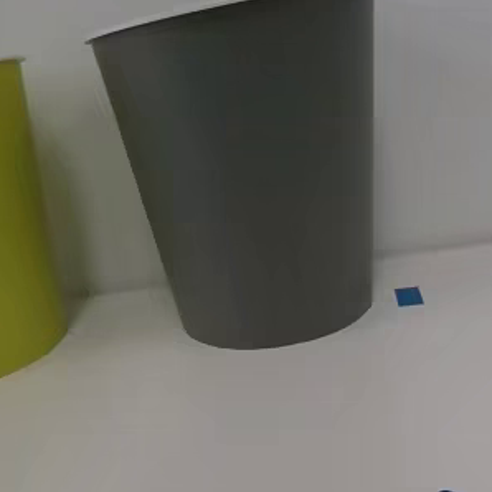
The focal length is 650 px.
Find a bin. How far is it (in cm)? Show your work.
Position in the image: (250, 157)
Edges: (230, 2), (302, 340)
Apparent size = sqrt((302 - 230)**2 + (340 - 2)**2) = 346 px
Real size ~ 22.7 cm
Distance from the camera = focal length * real size / apparent size = 650 * 22.7 / 346 = 42.6 cm
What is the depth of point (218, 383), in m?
0.438
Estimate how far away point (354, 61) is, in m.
0.408
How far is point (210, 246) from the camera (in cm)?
45.0
